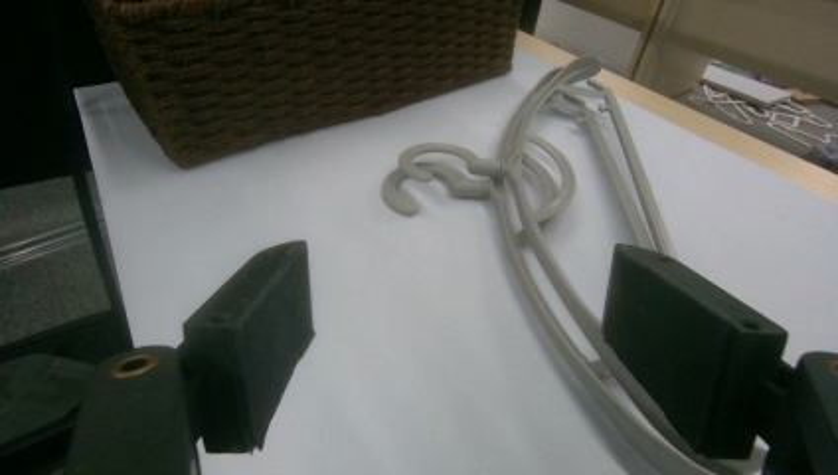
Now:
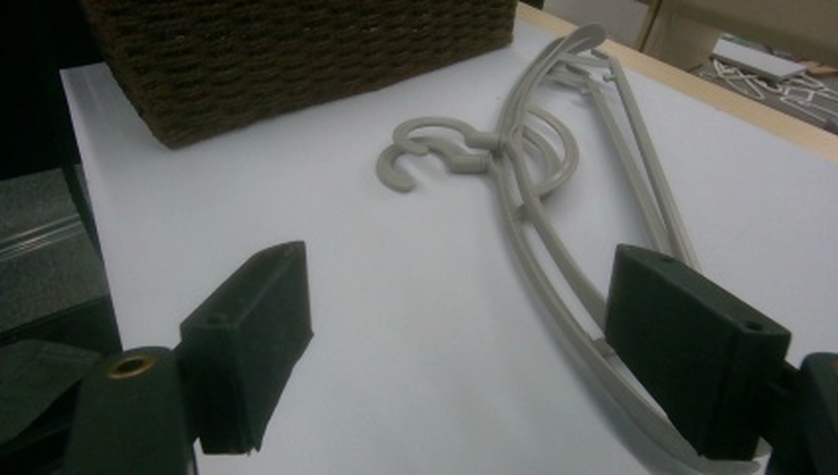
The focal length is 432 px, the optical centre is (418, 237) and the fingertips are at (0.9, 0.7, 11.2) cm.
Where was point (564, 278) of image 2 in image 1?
[562, 302]
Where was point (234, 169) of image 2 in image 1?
[243, 189]
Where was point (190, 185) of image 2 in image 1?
[202, 204]
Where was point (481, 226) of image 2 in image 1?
[482, 250]
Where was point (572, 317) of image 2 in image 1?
[569, 340]
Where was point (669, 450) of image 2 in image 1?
[662, 469]
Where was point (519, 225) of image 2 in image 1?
[519, 250]
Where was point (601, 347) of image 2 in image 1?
[598, 369]
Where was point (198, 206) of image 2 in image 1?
[209, 225]
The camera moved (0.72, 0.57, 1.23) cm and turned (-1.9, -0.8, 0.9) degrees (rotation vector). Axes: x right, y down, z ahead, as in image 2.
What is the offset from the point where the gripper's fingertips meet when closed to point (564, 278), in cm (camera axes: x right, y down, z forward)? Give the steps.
In image 1: (562, 302)
Lens distortion: small
Corrected for the turn = (562, 302) rotated by (1.9, 0.8, -0.9) degrees = (569, 285)
Shift in y = 285 - 278 = 7 px, too small to triangulate
Depth by eye ~ 23.7 cm
Right of the camera = (x - centre x) * depth / focal length = (564 - 418) * 23.7 / 432 = 8.0 cm
Down from the camera = (y - centre y) * depth / focal length = (278 - 237) * 23.7 / 432 = 2.2 cm
From the fingertips = (right, down, depth) - fingertips = (8.0, 2.2, 23.7) - (0.9, 0.7, 11.2) = (7.1, 1.5, 12.5) cm
Would the fingertips close on that exact spot? no
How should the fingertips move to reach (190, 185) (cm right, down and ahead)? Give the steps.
In image 1: (202, 204)
Lens distortion: small
Corrected for the turn = (202, 204) rotated by (1.9, 0.8, -0.9) degrees = (208, 193)
Shift in x = 208 - 190 = 18 px
Pixels from centre = 208 - 418 = -210 px
Depth = (focal length * move right - pixels from centre * move ahead) / shift = (432 * 0.72 - (-210) * 1.23) / 18 = (311.04 - (-258.3)) / 18 = 569.34 / 18 = 31.6 cm
Right of the camera ~ -16.8 cm
Down from the camera ~ -3.9 cm
From the fingertips = (right, down, depth) - fingertips = (-16.8, -3.9, 31.6) - (0.9, 0.7, 11.2) = (-17.7, -4.6, 20.4) cm
Would the fingertips close on that exact spot? no
